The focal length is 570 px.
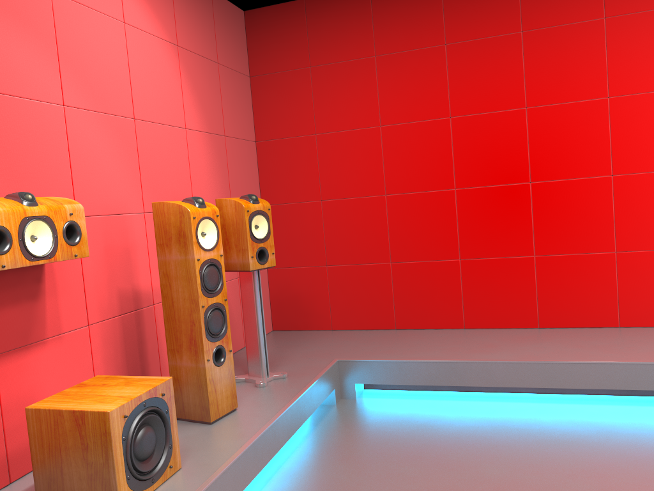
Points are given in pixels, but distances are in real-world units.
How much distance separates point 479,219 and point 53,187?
2705 millimetres

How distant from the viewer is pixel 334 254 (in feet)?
14.1

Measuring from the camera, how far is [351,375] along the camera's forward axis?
3506 mm

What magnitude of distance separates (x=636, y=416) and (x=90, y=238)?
9.38 feet

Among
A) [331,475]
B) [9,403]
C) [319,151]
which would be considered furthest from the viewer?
[319,151]

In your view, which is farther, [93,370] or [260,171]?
[260,171]

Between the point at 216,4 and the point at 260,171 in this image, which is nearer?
the point at 216,4

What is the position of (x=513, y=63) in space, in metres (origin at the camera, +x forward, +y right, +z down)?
(3.79, 1.25, -1.22)

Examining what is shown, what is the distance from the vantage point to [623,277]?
371 centimetres

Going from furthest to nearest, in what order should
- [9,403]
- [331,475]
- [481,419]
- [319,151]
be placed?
[319,151] > [481,419] > [331,475] > [9,403]

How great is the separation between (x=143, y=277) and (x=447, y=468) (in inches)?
70.3

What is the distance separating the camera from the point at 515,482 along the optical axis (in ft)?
7.74

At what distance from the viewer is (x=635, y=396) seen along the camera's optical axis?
318 cm

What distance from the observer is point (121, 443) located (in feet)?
6.13

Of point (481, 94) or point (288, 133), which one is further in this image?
point (288, 133)

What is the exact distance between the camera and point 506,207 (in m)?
3.89

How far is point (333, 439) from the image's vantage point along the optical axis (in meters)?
2.94

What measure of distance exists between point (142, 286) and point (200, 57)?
63.4 inches

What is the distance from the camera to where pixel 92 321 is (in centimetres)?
263

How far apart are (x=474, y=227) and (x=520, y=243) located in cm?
33

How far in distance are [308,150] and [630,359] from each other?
2543mm

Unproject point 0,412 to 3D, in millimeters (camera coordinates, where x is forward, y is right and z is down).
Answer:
(2148, -1236, 631)

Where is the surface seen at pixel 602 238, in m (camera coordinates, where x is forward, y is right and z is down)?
(3.72, 1.81, -0.04)
